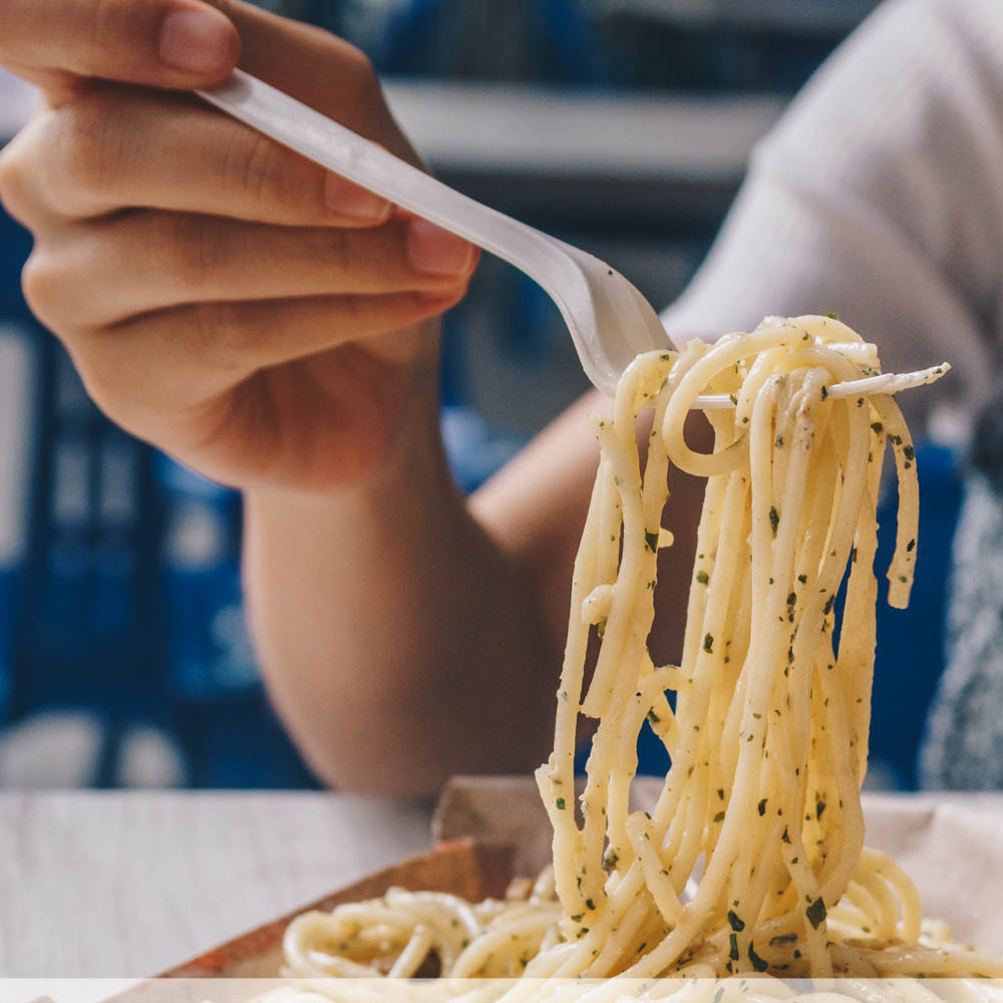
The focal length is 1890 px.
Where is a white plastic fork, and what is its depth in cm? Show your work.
Pixel: (517, 244)
Endpoints: (216, 87), (926, 382)
Span in the image = √((926 − 216)² + (382 − 87)²) = 769 px
Actual span ≈ 13.8 cm
Distance from the camera = focal length × actual span / span in the image = 1890 × 13.8 / 769 = 33.9 cm
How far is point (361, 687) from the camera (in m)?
0.495
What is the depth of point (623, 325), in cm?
34.0
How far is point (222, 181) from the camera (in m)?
0.354
